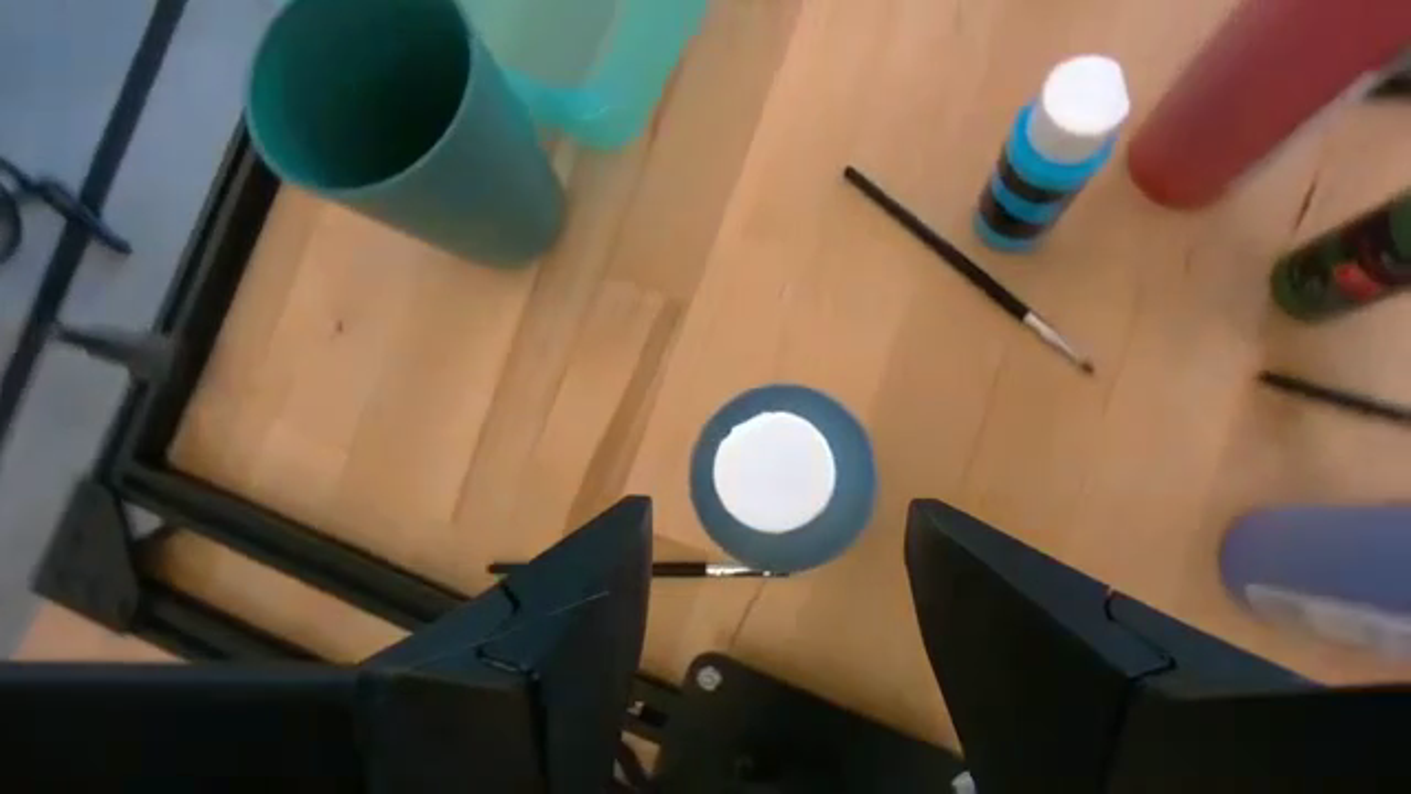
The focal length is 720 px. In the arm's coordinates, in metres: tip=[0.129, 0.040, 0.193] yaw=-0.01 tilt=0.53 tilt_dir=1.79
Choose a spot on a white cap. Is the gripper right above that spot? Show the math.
White cap: pixel (777, 470)
Where the gripper would land: (788, 527)
Error right in the image ≈ -0.002 m
Error up in the image ≈ 0.012 m
Image right, in the arm's axes = (cos(yaw), sin(yaw)) = (cos(-0.01), sin(-0.01)) = (1.000, -0.010)
Image up, in the arm's axes = (-sin(yaw), cos(yaw)) = (0.010, 1.000)
Move = error right · image right + error up · image up = -0.002 · (1.000, -0.010) + 0.012 · (0.010, 1.000) = (-0.002, 0.012) m
New position = tip + move = (0.129, 0.040) + (-0.002, 0.012) = (0.127, 0.052) m
Length of the move = √((-0.002)² + 0.012²) = 0.012 m
Lined up (within 0.02 m)? 0.012 < 0.02, so yes
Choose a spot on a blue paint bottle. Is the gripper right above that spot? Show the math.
Blue paint bottle: pixel (1061, 142)
Where the gripper would land: (788, 527)
Error right in the image ≈ 0.089 m
Error up in the image ≈ 0.121 m
Image right, in the arm's axes = (cos(yaw), sin(yaw)) = (cos(-0.01), sin(-0.01)) = (1.000, -0.010)
Image up, in the arm's axes = (-sin(yaw), cos(yaw)) = (0.010, 1.000)
Move = error right · image right + error up · image up = 0.089 · (1.000, -0.010) + 0.121 · (0.010, 1.000) = (0.090, 0.120) m
New position = tip + move = (0.129, 0.040) + (0.090, 0.120) = (0.219, 0.160) m
Length of the move = √(0.090² + 0.120²) = 0.150 m
Lined up (within 0.02 m)? 0.150 ≥ 0.02, so no
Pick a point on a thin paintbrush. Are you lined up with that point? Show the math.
Thin paintbrush: pixel (922, 232)
Where the gripper would land: (788, 527)
Error right in the image ≈ 0.058 m
Error up in the image ≈ 0.130 m
Image right, in the arm's axes = (cos(yaw), sin(yaw)) = (cos(-0.01), sin(-0.01)) = (1.000, -0.010)
Image up, in the arm's axes = (-sin(yaw), cos(yaw)) = (0.010, 1.000)
Move = error right · image right + error up · image up = 0.058 · (1.000, -0.010) + 0.130 · (0.010, 1.000) = (0.059, 0.129) m
New position = tip + move = (0.129, 0.040) + (0.059, 0.129) = (0.188, 0.169) m
Length of the move = √(0.059² + 0.129²) = 0.142 m
Lined up (within 0.02 m)? 0.142 ≥ 0.02, so no
